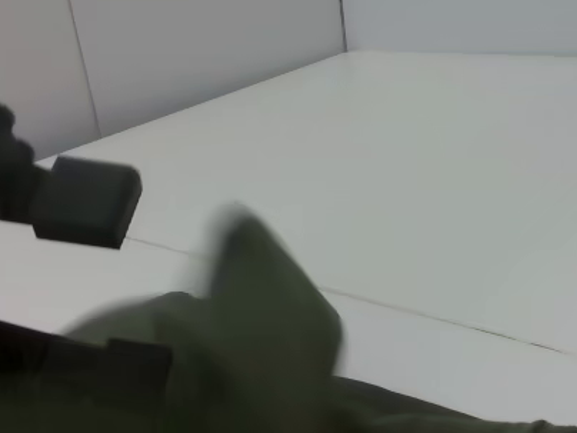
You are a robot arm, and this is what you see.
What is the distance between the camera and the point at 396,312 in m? 0.479 metres.
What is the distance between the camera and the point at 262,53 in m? 1.141 metres.
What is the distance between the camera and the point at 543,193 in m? 0.616 metres.
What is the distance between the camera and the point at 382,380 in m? 0.416 metres.
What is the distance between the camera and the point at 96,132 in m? 1.001 metres.
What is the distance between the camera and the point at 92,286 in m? 0.584 metres.
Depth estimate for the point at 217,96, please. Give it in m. 1.106 metres.
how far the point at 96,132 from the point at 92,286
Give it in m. 0.449 metres.
